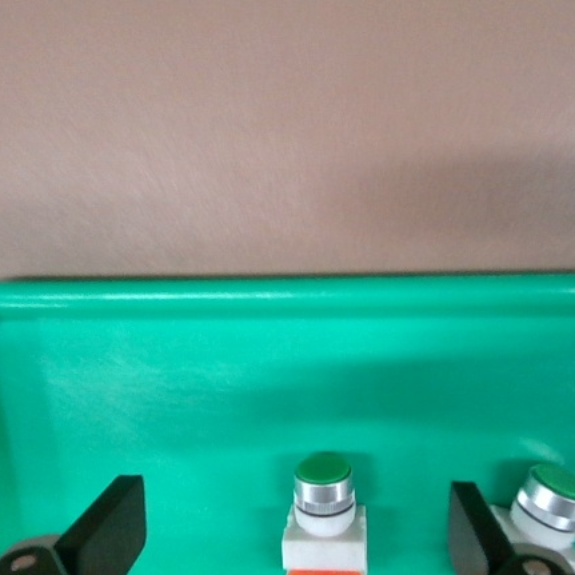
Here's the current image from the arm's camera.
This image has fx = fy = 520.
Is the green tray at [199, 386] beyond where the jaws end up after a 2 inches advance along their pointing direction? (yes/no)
Yes

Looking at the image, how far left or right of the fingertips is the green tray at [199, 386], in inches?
Just about 2 inches left.

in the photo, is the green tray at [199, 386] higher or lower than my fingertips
In the photo, the green tray at [199, 386] appears higher than the fingertips.

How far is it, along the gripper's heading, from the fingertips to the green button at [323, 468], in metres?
Roughly 0.07 metres.

